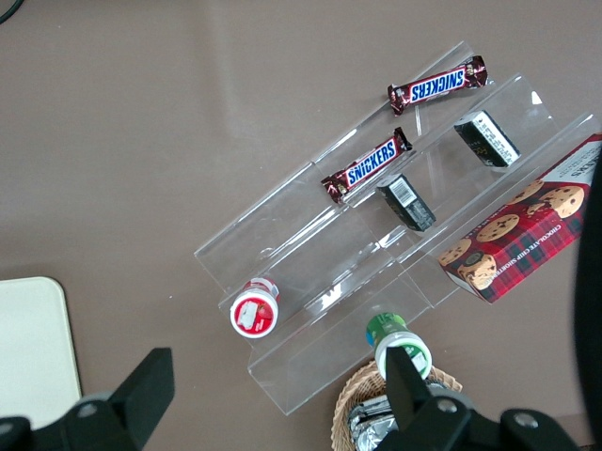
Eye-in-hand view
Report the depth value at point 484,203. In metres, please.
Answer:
Point 484,203 has a depth from the camera of 0.570 m.
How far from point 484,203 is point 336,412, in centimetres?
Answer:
A string stretched from point 336,412 to point 484,203 would measure 39.2 cm.
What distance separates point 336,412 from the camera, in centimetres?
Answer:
Point 336,412 sits 57.6 cm from the camera.
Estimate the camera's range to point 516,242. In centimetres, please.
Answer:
In camera coordinates, point 516,242 has a depth of 36.9 cm.
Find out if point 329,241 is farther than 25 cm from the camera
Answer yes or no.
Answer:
Yes
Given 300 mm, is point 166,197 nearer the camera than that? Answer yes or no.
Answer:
No
